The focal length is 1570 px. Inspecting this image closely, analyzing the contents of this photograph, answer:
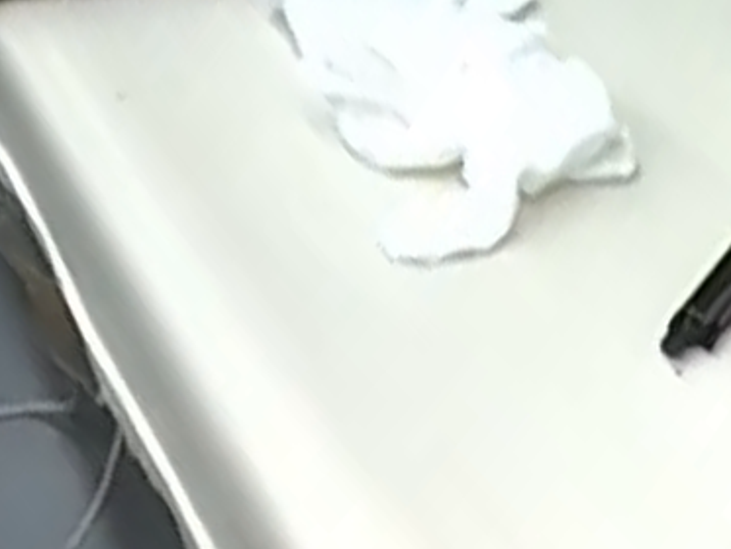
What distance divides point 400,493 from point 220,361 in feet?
0.266

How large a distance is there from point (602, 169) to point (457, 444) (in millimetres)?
115

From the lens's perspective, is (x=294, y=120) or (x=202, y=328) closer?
(x=202, y=328)

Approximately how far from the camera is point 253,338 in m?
0.493

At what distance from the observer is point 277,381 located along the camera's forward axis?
48.1 centimetres

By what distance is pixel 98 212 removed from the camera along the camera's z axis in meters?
0.566

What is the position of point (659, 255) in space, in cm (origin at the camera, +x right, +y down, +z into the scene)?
(8.9, -0.6, 47.4)

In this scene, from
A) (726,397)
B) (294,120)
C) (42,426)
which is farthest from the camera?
(42,426)

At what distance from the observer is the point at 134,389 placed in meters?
0.551

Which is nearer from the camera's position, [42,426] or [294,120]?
[294,120]

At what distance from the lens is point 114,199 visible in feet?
1.841

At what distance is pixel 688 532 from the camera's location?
16.47 inches

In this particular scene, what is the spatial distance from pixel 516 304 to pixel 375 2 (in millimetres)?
173

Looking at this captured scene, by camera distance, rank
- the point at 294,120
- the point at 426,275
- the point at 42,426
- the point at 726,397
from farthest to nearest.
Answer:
1. the point at 42,426
2. the point at 294,120
3. the point at 426,275
4. the point at 726,397

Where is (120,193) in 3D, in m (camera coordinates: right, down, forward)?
(-0.085, -0.028, 0.559)

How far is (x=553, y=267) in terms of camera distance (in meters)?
0.486

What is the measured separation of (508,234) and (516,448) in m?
0.082

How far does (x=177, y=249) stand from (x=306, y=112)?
2.99 inches

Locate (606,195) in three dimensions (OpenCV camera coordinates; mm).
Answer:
(78, -26, 507)

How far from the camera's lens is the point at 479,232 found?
1.642 ft

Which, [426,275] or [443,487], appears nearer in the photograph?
[443,487]

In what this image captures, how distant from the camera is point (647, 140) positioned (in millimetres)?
530

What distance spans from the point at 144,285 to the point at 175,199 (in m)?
0.032
